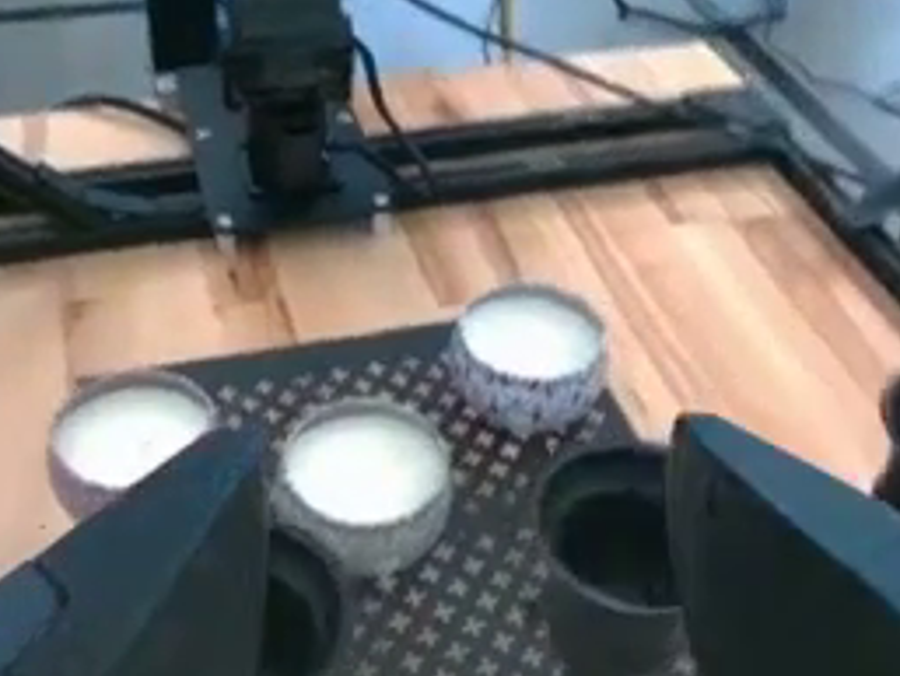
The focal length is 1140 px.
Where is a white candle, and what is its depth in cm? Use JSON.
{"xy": [534, 334], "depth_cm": 45.9}
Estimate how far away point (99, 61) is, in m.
2.73
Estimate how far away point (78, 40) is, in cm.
280.1
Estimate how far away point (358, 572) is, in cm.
39.0
